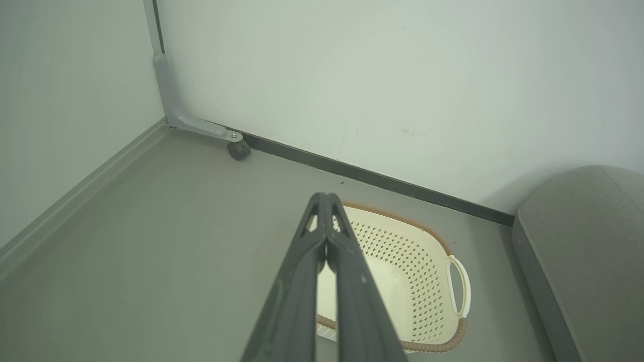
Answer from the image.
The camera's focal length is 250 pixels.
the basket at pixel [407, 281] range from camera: 56.5 cm
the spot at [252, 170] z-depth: 72.7 cm
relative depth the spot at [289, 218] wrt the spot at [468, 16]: 19.1 cm
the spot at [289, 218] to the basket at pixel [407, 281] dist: 32.4 cm
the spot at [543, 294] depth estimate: 55.2 cm
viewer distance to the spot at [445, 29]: 47.0 cm
